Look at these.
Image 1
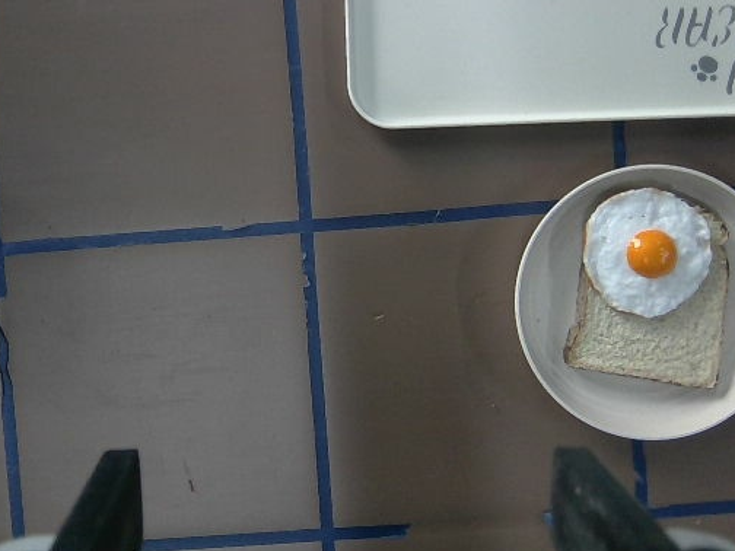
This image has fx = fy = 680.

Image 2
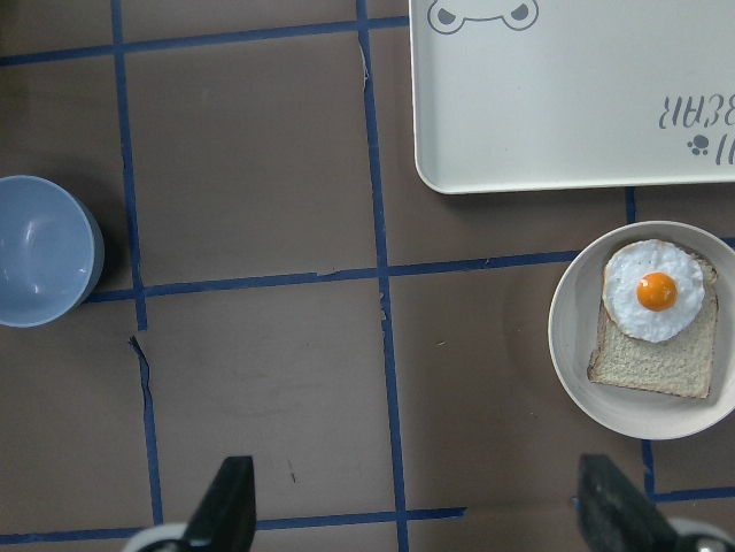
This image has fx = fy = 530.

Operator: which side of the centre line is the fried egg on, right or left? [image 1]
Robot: Right
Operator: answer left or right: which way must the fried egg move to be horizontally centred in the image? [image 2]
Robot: Left
